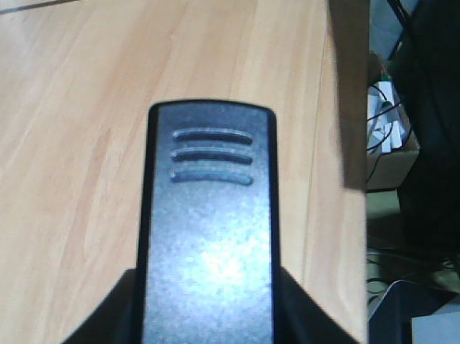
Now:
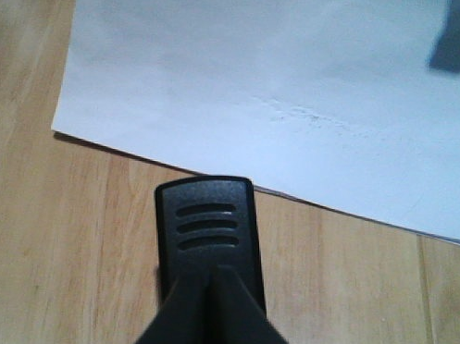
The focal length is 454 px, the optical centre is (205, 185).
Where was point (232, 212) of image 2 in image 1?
moved
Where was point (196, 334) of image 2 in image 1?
on the gripper
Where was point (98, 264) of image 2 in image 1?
[50, 314]
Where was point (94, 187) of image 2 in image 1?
[57, 248]
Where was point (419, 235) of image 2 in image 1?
hidden
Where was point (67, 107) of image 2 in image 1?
[44, 177]
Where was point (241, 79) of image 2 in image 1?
hidden
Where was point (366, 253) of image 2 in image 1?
hidden
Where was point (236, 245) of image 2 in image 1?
moved
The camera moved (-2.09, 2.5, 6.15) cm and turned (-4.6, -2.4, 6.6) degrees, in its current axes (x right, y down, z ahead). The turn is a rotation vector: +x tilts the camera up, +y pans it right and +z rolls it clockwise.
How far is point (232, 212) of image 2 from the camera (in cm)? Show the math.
Same point in image 1: it moved, so can't triangulate
Estimated depth ≈ 12.8 cm
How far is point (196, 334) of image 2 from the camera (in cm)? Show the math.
Same point in image 1: it moves with the camera, so can't triangulate
Estimated depth ≈ 8.4 cm
